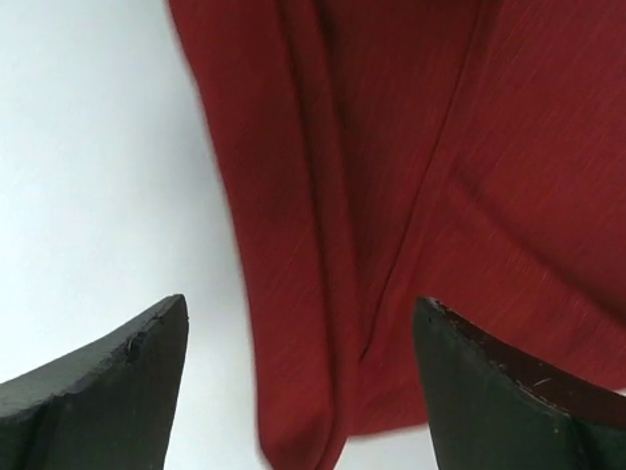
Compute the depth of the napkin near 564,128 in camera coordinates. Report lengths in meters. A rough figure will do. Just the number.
0.20
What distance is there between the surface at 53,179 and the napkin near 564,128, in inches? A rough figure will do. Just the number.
8
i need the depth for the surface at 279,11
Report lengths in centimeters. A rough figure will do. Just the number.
18
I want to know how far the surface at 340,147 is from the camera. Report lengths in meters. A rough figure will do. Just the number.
0.19
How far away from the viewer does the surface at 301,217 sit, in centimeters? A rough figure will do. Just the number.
19
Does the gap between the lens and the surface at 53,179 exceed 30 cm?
no
